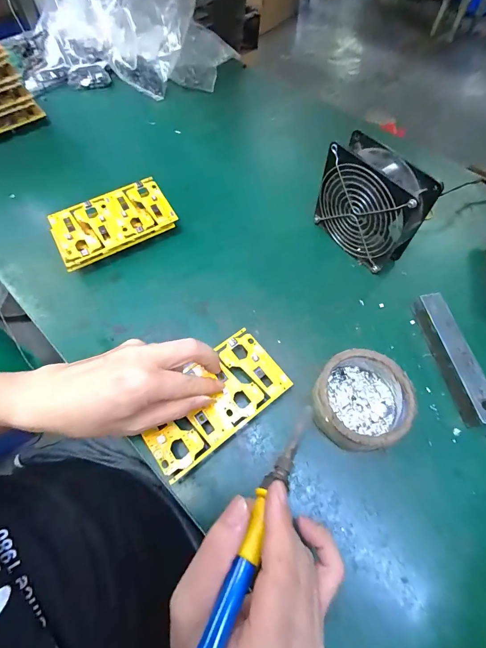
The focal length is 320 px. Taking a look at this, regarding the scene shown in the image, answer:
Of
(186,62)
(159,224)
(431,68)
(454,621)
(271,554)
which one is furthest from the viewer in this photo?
(431,68)

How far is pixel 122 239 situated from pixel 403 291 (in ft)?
1.164

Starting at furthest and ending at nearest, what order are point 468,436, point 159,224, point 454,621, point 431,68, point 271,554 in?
point 431,68 → point 159,224 → point 468,436 → point 454,621 → point 271,554

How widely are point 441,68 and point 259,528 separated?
7.857 feet

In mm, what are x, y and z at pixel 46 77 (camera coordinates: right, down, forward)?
(-378, -475, 602)

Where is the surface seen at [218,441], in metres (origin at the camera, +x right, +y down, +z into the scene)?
(-0.022, 0.107, 0.295)

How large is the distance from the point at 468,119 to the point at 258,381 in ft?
7.426

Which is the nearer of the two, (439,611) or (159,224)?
(439,611)

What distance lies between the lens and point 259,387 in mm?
315

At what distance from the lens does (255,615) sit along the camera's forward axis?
0.562 ft

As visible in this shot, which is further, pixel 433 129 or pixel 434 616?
pixel 433 129

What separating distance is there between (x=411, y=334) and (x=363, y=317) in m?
0.055

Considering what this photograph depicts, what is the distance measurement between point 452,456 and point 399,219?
0.775 feet

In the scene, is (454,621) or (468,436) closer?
(454,621)

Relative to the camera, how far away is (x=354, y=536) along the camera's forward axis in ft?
0.897

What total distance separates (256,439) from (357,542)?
0.117 m

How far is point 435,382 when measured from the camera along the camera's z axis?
0.327 metres

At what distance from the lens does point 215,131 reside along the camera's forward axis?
525 mm

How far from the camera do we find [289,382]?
31.4cm

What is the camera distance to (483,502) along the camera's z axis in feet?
0.913

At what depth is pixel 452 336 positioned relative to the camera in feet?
1.068

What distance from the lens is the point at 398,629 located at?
24.3 cm

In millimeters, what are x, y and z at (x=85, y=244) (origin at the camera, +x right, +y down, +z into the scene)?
(-194, -99, 395)
